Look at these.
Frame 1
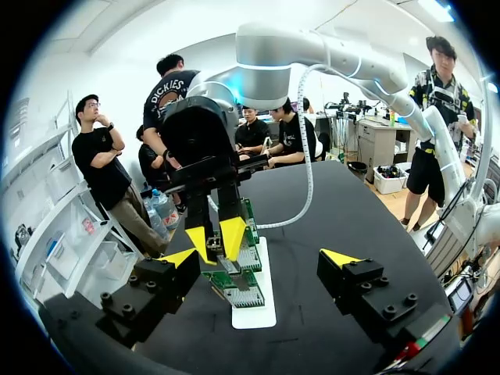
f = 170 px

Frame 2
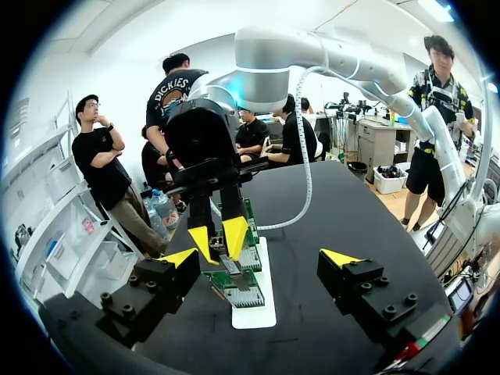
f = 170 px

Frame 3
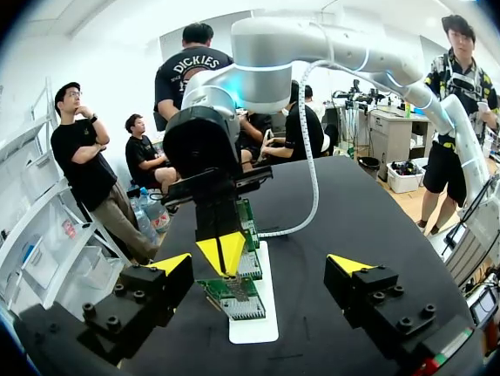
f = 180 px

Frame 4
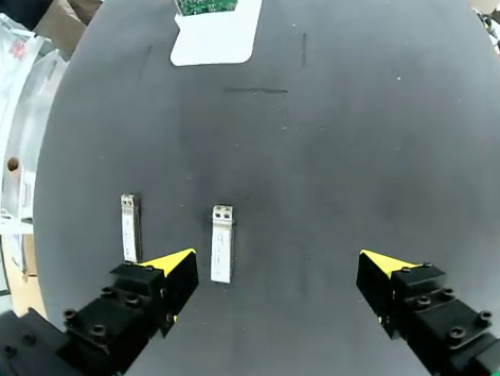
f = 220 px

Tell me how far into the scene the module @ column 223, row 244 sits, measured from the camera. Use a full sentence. Seen from the camera, the module @ column 223, row 244 lies at a depth of 16cm.
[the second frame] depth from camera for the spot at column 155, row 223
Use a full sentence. Seen from the camera, the spot at column 155, row 223 lies at a depth of 139cm.
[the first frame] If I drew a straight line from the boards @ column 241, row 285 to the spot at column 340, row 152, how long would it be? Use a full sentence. The Euclidean distance from the boards @ column 241, row 285 to the spot at column 340, row 152 measures 250cm.
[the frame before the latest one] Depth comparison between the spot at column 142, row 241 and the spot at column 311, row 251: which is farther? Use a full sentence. Comparing the spot at column 142, row 241 with the spot at column 311, row 251, the object at greater depth is the spot at column 142, row 241.
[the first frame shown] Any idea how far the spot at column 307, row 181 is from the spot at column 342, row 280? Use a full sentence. The real-world distance between the spot at column 307, row 181 and the spot at column 342, row 280 is approximately 57cm.
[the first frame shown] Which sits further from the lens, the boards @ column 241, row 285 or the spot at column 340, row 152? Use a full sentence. When the spot at column 340, row 152 and the boards @ column 241, row 285 are compared by camera distance, the farther is the spot at column 340, row 152.
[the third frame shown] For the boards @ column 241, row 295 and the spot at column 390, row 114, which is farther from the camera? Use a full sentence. Of the two, the boards @ column 241, row 295 and the spot at column 390, row 114, the farther is the spot at column 390, row 114.
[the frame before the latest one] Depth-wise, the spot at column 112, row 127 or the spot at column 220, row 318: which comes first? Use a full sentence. Looking at the spot at column 112, row 127 and the spot at column 220, row 318, what sits nearer the lens is the spot at column 220, row 318.
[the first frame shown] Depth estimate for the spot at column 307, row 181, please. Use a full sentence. The spot at column 307, row 181 has a depth from the camera of 61cm.
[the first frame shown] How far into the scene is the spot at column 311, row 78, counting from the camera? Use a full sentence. Seen from the camera, the spot at column 311, row 78 lies at a depth of 218cm.
